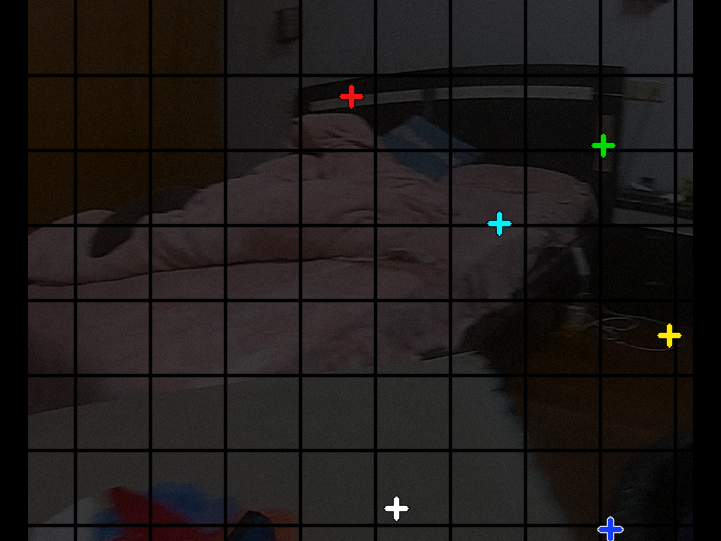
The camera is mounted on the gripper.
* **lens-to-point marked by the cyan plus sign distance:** 1.44 meters
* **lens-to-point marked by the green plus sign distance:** 1.98 meters
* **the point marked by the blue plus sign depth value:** 0.24 meters
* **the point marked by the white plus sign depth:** 0.32 meters
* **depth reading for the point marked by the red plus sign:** 2.81 meters
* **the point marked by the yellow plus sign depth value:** 1.57 meters
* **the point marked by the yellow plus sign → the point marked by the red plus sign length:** 2.12 meters
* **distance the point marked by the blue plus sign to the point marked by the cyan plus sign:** 1.26 meters
